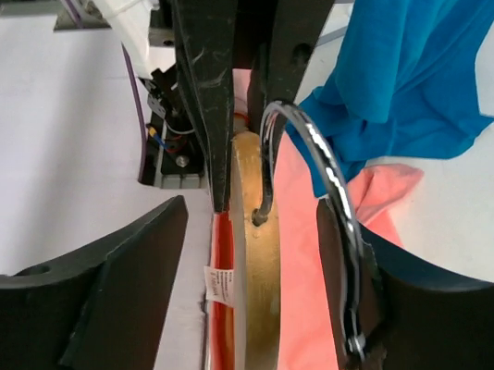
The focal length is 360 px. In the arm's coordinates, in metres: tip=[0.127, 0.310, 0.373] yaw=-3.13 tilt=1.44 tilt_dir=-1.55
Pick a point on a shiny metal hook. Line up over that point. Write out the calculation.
Shiny metal hook: pixel (350, 302)
Spot straight below the gripper: (251, 205)
Gap right in the picture ≈ 0.030 m
Gap up in the picture ≈ -0.044 m
Picture right, in the arm's axes = (cos(yaw), sin(yaw)) = (cos(-3.13), sin(-3.13)) = (-1.000, -0.012)
Picture up, in the arm's axes = (-sin(yaw), cos(yaw)) = (0.012, -1.000)
Move = gap right × picture right + gap up × picture up = 0.030 × (-1.000, -0.012) + (-0.044) × (0.012, -1.000) = (-0.031, 0.044) m
Target = tip + move = (0.127, 0.310) + (-0.031, 0.044) = (0.096, 0.354) m
Distance to move = √((-0.031)² + 0.044²) = 0.054 m
Lined up already (within 0.02 m)? 0.054 ≥ 0.02, so no
